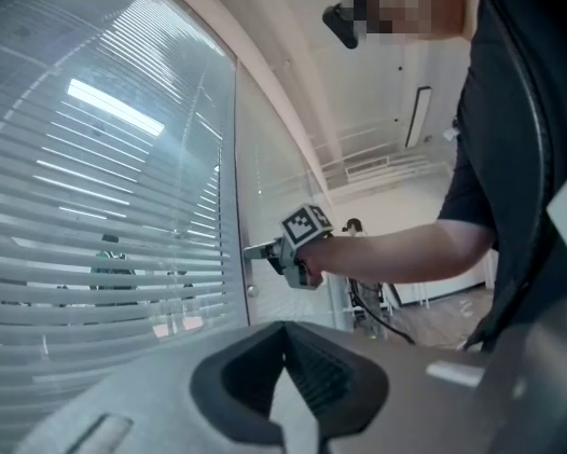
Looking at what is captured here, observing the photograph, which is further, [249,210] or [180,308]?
[249,210]

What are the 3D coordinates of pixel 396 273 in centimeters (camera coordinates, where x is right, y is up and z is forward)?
(18.4, -7.2, 23.1)

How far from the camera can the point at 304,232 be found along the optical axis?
28.3 centimetres

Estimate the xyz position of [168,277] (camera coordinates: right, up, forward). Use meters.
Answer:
(-0.184, -0.079, 0.219)

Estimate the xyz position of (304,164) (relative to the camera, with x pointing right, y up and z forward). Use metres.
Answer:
(0.209, 0.618, 1.566)

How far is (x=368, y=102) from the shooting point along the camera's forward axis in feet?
6.533

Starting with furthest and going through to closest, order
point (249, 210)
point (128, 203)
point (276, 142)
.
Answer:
point (276, 142), point (249, 210), point (128, 203)

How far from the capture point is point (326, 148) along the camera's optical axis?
284.4 cm

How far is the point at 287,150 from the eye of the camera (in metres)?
1.122

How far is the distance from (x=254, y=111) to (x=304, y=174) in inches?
30.14

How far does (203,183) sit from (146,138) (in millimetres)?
149

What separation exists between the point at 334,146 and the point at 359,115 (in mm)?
701

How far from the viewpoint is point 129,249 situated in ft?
0.576

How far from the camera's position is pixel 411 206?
287.5cm

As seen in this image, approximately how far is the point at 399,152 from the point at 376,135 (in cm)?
71.0

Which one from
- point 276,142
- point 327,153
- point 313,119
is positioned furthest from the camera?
point 327,153

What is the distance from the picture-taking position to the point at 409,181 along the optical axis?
299.9 centimetres

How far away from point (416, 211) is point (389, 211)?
0.563 metres

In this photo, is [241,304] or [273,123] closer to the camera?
[241,304]

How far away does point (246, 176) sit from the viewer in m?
0.504

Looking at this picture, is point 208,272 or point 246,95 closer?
point 208,272

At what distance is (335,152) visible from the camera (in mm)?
2956

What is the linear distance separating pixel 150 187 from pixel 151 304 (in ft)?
0.627
